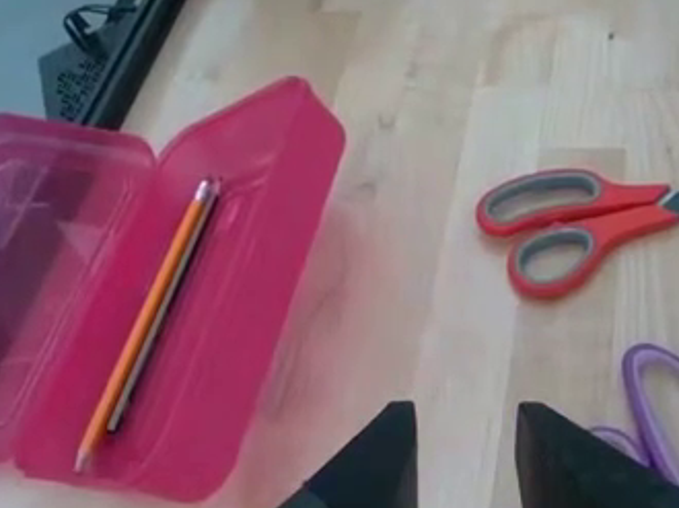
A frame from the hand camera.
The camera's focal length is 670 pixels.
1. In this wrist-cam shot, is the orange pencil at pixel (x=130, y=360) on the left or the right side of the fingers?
left
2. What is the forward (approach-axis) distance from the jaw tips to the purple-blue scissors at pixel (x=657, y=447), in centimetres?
15.4
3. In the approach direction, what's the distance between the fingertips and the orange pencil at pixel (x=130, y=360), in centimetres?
23.2
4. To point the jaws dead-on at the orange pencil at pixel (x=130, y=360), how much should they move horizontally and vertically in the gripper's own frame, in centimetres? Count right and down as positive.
[-16.1, 8.8]
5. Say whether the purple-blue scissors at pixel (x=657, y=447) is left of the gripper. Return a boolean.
false
